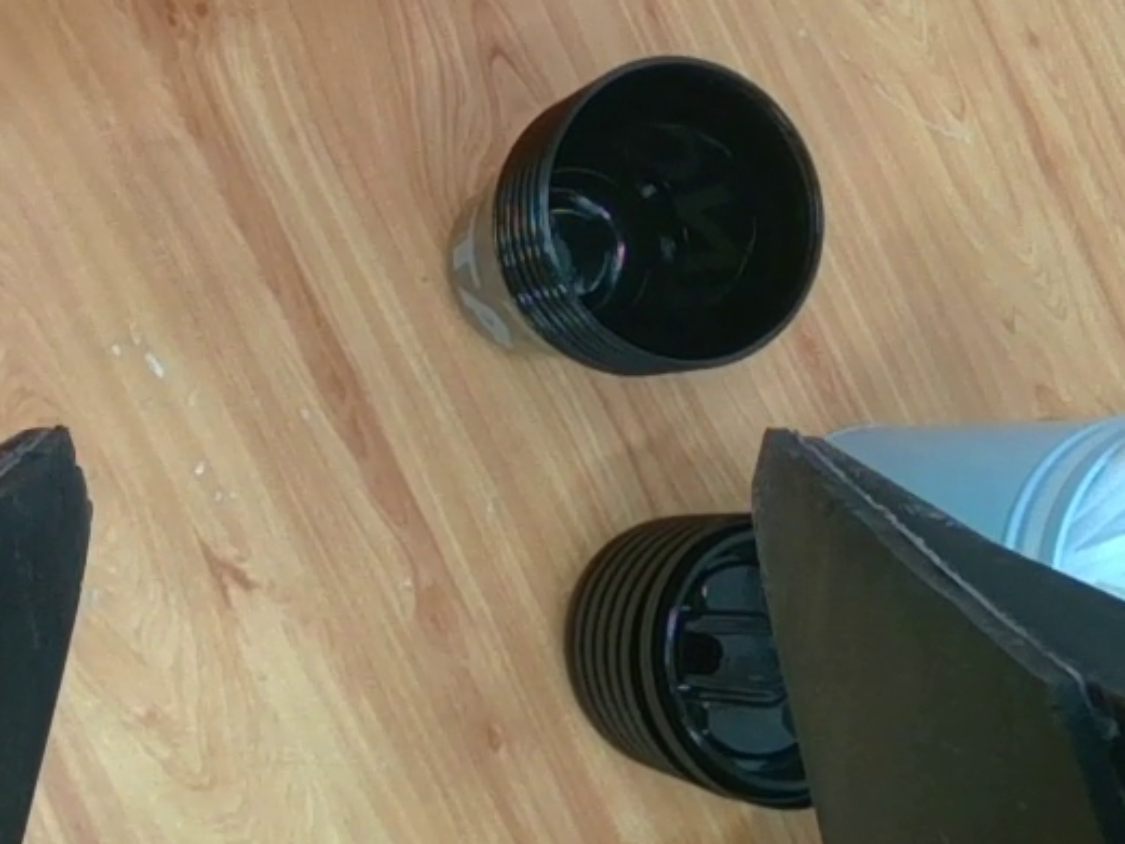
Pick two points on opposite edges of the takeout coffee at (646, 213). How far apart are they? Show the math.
True size ≈ 9.6 cm
Endpoints: (499, 175), (820, 260)
Size in pixels = √((820 - 499)² + (260 - 175)²) = 332 px
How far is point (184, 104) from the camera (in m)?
0.484
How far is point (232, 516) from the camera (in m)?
0.474
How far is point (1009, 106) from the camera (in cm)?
58.6
